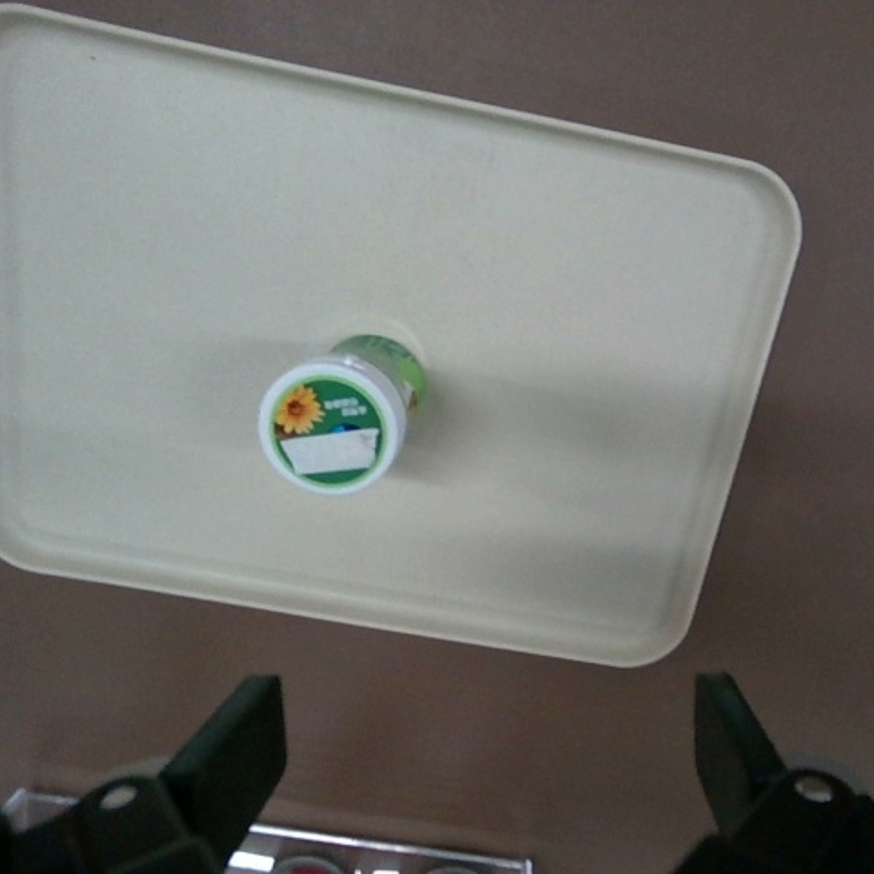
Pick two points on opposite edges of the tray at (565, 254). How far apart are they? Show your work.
Real size ≈ 27.3 cm
Opposite edges: (274, 610), (387, 85)
Size in the image = √((387 − 274)² + (610 − 85)²) = 537 px
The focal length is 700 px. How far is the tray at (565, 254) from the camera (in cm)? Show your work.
Distance from the camera = focal length × real size / size in the image = 700 × 27.3 / 537 = 35.6 cm
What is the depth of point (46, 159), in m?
0.32
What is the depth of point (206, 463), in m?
0.36
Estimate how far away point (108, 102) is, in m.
0.31
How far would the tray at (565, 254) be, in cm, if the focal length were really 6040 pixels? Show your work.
Distance from the camera = focal length × real size / size in the image = 6040 × 27.3 / 537 = 307.1 cm
